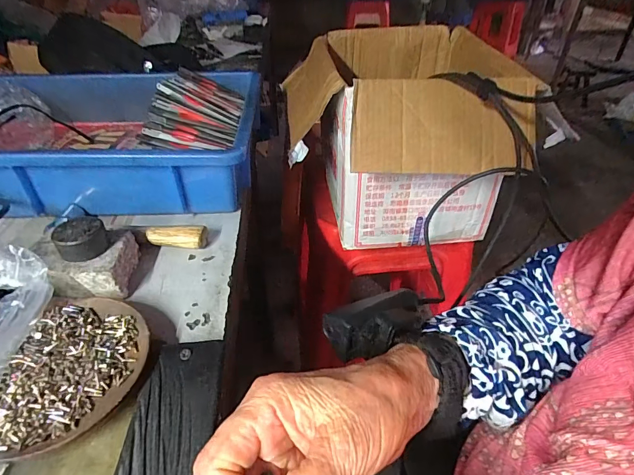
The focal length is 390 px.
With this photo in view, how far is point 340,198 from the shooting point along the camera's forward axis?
1.804 ft

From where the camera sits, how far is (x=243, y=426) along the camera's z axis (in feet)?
0.576

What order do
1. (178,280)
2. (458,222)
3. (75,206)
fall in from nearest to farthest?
(178,280), (75,206), (458,222)

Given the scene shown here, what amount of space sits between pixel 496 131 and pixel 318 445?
0.394m

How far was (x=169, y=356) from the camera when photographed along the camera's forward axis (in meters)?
0.260

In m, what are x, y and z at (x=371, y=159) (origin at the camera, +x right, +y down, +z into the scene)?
(0.061, -0.087, 0.437)

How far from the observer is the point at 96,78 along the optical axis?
0.573m

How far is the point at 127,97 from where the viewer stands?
22.99 inches

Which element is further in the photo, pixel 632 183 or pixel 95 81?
pixel 632 183

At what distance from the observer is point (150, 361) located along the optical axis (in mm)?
255

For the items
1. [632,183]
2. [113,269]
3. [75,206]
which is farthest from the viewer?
[632,183]

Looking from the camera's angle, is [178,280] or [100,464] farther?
[178,280]

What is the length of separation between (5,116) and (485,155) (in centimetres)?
64.5

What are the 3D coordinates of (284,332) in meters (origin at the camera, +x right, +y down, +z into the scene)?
(-0.090, 0.258, 1.055)

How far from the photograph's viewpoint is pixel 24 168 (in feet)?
1.194

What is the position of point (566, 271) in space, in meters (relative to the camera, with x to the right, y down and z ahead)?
(0.184, 0.025, 0.289)

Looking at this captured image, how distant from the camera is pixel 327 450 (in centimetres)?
16.8

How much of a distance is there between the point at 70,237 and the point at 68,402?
133mm

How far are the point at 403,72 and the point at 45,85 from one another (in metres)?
0.583

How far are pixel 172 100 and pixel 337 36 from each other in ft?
1.101

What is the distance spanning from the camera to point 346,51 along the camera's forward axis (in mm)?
686

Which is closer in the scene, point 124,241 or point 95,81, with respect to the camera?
point 124,241

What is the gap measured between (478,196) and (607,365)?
1.167 ft
